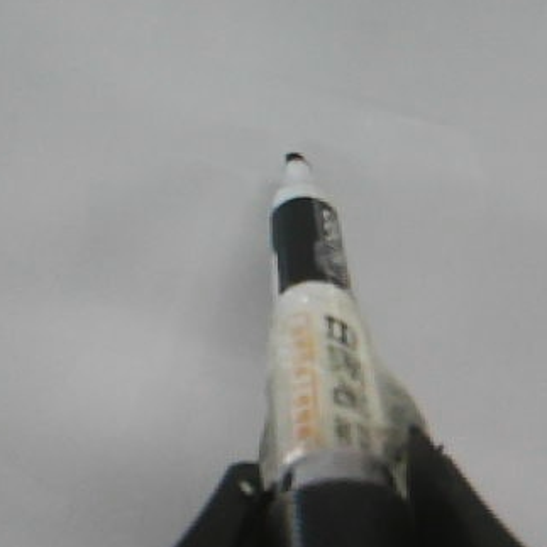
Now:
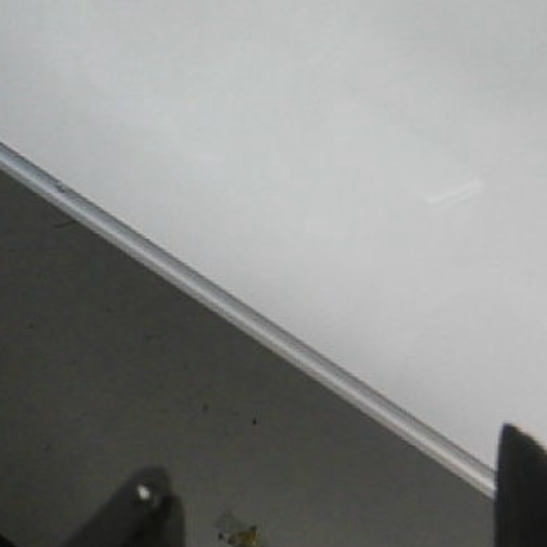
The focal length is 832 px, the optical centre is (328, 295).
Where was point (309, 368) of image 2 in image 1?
out of view
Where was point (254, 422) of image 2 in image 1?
out of view
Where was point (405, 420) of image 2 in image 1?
out of view
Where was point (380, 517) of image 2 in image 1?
out of view
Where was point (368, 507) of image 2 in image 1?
out of view
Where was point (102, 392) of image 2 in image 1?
out of view
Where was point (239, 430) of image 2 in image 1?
out of view
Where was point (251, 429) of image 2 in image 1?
out of view
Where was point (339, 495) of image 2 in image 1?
out of view
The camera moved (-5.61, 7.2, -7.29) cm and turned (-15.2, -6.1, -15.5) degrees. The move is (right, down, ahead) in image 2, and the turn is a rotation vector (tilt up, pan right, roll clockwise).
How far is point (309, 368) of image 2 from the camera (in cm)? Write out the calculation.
In image 1: out of view, so can't triangulate
Depth by eye: about 45.4 cm
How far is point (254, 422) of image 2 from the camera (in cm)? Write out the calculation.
In image 1: out of view, so can't triangulate
Depth by eye: about 108.9 cm
